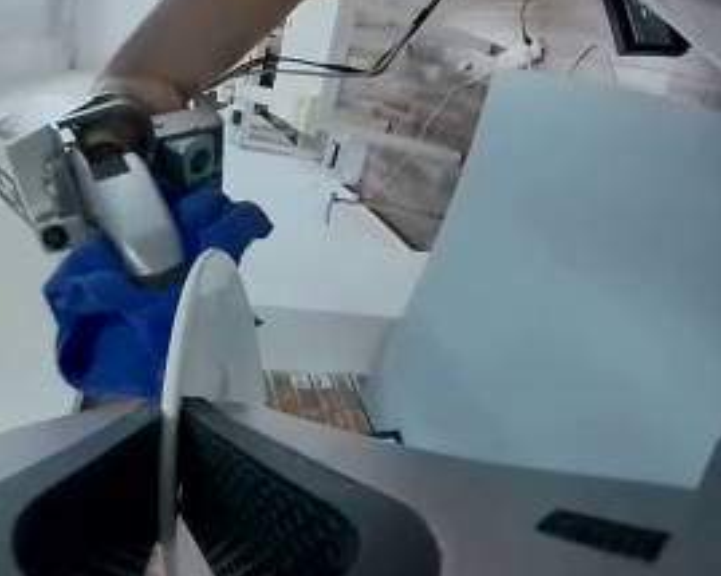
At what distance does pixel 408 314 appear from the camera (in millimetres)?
977

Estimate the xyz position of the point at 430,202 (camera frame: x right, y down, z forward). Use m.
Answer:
(0.385, -0.446, 2.286)

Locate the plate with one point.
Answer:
(215, 330)

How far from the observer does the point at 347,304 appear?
105.7cm

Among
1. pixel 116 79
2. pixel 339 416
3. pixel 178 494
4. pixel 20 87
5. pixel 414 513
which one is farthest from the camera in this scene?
pixel 20 87

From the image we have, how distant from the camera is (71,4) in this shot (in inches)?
124.81

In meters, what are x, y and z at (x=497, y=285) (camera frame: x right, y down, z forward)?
(0.237, -0.001, 0.761)

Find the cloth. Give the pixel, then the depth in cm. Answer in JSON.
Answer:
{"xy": [111, 309], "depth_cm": 13.9}

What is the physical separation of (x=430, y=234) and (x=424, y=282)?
4.435ft

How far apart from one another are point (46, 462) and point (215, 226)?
13.1 centimetres

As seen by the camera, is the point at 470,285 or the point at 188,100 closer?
the point at 188,100

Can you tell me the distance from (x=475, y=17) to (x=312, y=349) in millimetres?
1950

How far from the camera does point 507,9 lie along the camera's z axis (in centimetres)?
181.6

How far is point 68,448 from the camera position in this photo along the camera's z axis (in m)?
0.068

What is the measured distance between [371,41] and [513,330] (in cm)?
271.7

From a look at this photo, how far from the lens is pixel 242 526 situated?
8.8 cm

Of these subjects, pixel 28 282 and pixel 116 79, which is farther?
pixel 28 282

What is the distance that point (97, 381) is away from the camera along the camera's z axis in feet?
0.483

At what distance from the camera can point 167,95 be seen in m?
0.239
